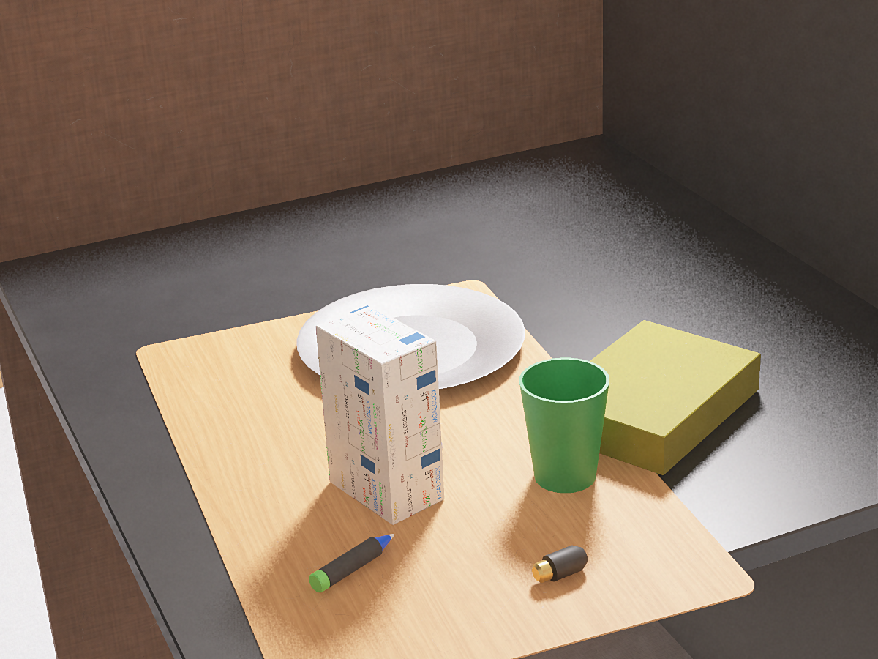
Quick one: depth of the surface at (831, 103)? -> 181 cm.
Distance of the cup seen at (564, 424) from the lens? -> 147 cm.
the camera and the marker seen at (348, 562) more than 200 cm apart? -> No.
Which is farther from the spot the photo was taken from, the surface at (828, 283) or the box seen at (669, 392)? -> The surface at (828, 283).
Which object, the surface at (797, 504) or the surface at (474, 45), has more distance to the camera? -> The surface at (474, 45).
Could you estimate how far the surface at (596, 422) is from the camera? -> 148 cm.
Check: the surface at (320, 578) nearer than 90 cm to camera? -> No.
